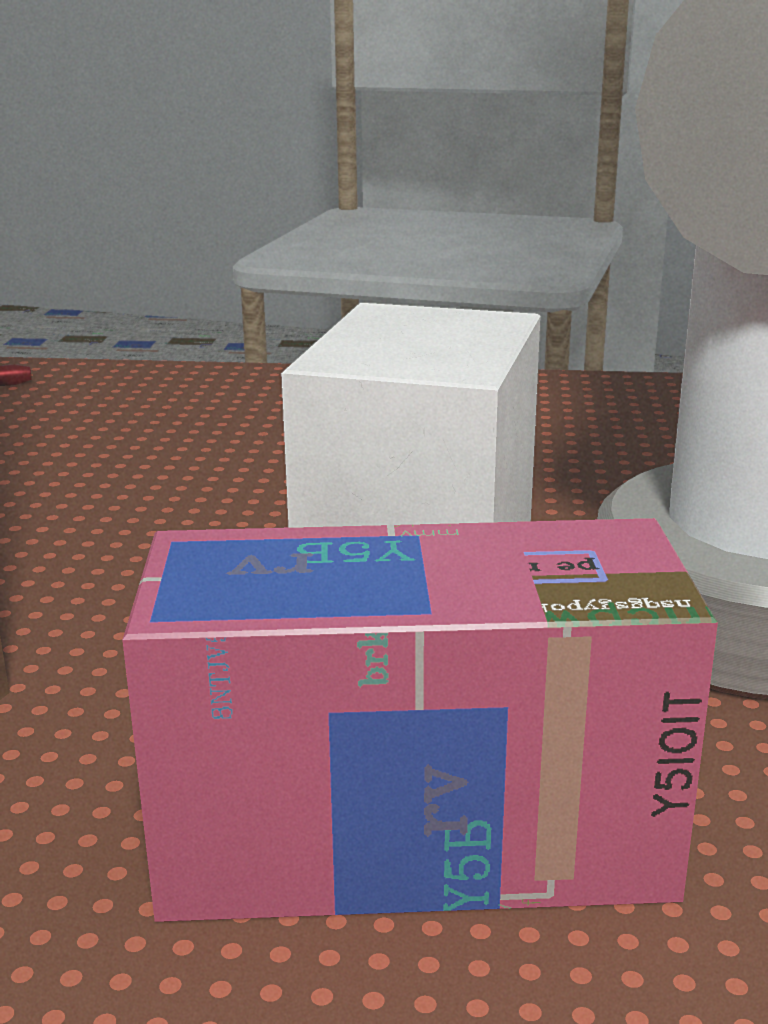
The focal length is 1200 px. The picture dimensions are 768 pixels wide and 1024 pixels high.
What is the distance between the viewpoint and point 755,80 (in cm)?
27.8

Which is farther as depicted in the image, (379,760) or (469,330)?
(469,330)

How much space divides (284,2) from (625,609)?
102.82 inches

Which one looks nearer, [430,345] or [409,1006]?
[409,1006]

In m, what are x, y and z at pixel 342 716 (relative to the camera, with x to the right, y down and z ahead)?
(-0.008, 0.041, 0.237)

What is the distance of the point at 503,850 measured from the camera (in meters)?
0.253

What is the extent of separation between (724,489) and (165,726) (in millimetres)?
176

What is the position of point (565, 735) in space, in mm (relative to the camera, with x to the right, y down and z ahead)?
(37, 45, 241)

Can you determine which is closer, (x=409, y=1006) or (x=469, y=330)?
(x=409, y=1006)

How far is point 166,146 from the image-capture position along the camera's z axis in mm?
2791

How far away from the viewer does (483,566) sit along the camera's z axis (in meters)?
0.252

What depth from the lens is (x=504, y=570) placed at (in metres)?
0.251

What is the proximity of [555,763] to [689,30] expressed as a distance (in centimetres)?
17.2

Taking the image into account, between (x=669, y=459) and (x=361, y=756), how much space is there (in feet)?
0.953

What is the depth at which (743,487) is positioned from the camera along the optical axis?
1.082 feet

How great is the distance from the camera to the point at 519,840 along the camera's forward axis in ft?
0.826

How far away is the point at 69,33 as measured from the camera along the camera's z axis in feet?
9.015

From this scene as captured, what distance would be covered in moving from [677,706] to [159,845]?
110 millimetres

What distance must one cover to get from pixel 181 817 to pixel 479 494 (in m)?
0.113

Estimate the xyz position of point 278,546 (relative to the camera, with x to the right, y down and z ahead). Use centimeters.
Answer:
(-2.3, 0.8, 26.2)

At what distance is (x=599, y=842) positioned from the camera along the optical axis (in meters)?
0.253
